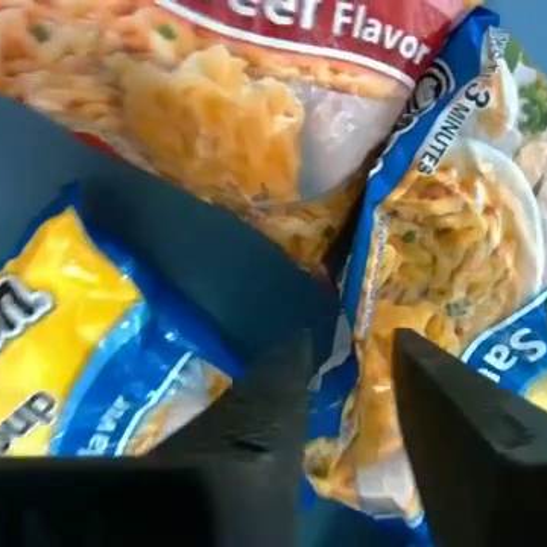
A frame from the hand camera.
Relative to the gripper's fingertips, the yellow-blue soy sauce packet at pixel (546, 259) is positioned 4.3 cm to the right, 1.8 cm up and 1.2 cm forward.
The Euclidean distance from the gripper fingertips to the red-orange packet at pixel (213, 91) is 6.2 cm.
